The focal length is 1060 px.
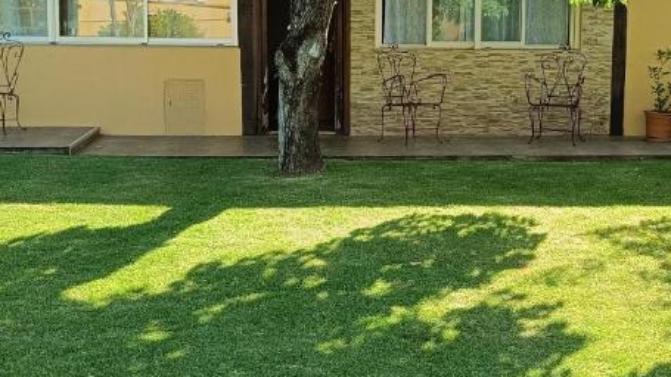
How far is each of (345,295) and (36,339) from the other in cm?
162

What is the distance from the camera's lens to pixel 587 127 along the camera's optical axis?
1257cm

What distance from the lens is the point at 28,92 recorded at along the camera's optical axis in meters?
12.3

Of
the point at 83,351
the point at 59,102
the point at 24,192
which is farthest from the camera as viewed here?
the point at 59,102

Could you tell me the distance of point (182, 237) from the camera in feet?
23.1

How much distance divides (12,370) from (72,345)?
0.39 metres

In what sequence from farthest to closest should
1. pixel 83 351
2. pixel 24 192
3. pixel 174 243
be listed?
1. pixel 24 192
2. pixel 174 243
3. pixel 83 351

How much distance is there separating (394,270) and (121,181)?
379 centimetres

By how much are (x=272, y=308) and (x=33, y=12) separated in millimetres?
8066

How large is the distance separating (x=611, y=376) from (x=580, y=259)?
2158 millimetres

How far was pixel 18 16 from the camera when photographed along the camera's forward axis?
1238 centimetres

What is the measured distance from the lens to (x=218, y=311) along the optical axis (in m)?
5.37

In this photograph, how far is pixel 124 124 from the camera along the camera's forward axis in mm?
12369

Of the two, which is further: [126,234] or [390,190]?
[390,190]

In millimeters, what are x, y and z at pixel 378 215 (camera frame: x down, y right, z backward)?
(201, 318, -7838)

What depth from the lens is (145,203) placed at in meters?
8.25

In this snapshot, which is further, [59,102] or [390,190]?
[59,102]

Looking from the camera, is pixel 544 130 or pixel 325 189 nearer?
pixel 325 189

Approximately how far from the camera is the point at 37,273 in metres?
6.12

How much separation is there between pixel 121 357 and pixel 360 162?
6018 millimetres

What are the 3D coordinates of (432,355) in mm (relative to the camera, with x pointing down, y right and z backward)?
(738, 430, -4673)

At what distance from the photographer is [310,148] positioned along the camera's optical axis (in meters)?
9.66

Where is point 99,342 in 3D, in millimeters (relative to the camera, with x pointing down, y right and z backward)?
(699, -1069, -4865)
